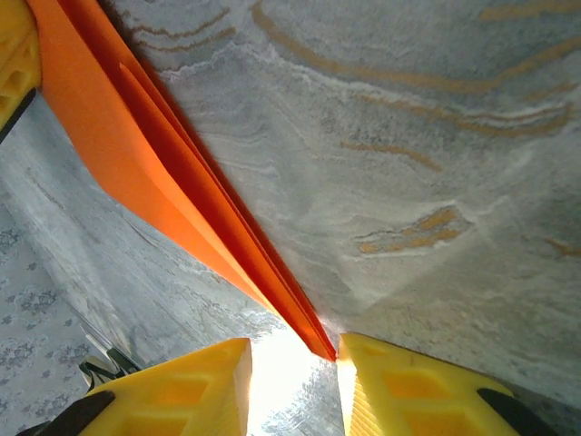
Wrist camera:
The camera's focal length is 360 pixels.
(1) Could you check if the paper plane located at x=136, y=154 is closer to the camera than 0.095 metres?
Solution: no
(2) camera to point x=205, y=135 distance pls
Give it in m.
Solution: about 0.094 metres
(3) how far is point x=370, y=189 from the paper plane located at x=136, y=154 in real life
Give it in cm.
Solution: about 9.1 centimetres
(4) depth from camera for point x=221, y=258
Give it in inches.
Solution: about 4.7 inches
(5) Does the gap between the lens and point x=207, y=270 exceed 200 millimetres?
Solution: no
